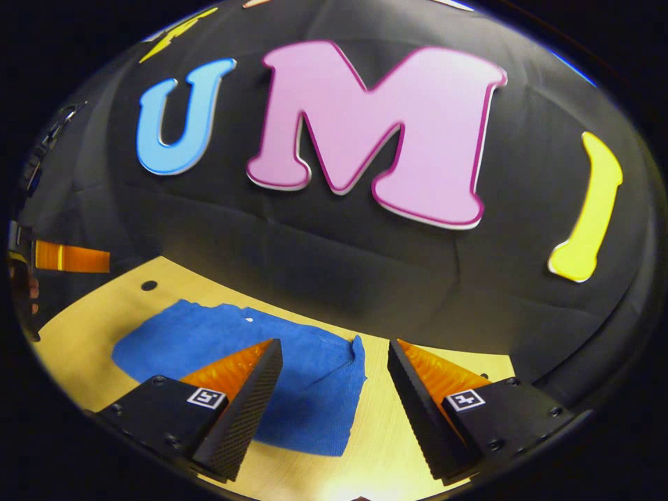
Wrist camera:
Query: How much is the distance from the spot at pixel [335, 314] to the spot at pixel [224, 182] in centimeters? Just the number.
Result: 38.8
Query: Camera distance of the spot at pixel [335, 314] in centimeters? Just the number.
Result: 47.2
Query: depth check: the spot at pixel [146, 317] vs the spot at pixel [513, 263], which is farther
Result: spot at pixel [146, 317]
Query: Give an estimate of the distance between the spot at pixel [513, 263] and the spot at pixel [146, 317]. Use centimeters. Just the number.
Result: 76.4
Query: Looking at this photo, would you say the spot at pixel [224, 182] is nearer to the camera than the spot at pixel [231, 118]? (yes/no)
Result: No
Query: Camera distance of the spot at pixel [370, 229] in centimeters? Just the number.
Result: 34.6
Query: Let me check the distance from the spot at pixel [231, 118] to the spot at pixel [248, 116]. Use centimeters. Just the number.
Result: 4.1
